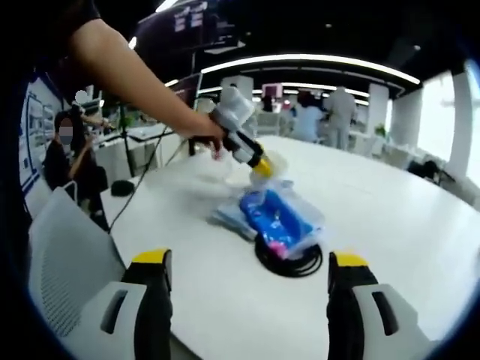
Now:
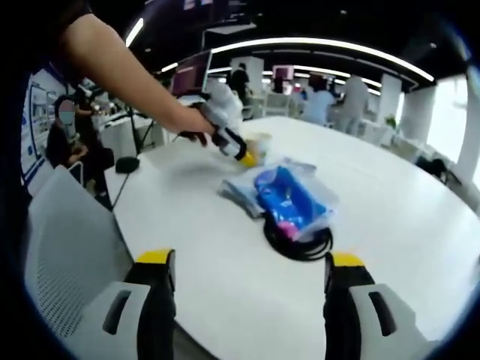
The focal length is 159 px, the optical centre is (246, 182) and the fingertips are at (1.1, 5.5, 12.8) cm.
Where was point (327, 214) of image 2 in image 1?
[315, 232]
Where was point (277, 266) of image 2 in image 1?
[268, 283]
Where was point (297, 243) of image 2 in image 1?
[287, 261]
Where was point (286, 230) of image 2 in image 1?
[276, 249]
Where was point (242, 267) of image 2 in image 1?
[236, 286]
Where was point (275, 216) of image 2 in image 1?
[265, 237]
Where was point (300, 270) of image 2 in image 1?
[291, 286]
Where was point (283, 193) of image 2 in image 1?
[273, 215]
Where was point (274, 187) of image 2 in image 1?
[263, 210]
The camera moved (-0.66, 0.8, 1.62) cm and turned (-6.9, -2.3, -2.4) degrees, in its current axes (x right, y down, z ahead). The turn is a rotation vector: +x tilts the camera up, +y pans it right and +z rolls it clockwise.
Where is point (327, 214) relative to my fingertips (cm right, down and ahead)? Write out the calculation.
In image 1: (315, 232)
Lens distortion: too large to triangulate
Depth by eye ≈ 19.9 cm
Right of the camera ≈ 11.3 cm
Down from the camera ≈ 4.4 cm
From the fingertips = (right, down, depth) - fingertips = (11.3, 4.4, 19.9) - (1.1, 5.5, 12.8) = (10.2, -1.1, 7.1) cm
Between the fingers? no
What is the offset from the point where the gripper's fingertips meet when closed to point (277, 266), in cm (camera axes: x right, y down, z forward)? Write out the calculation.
In image 1: (268, 283)
Lens distortion: too large to triangulate
Depth by eye ≈ 18.7 cm
Right of the camera ≈ 4.0 cm
Down from the camera ≈ 11.1 cm
From the fingertips = (right, down, depth) - fingertips = (4.0, 11.1, 18.7) - (1.1, 5.5, 12.8) = (2.9, 5.6, 5.9) cm
Between the fingers? no
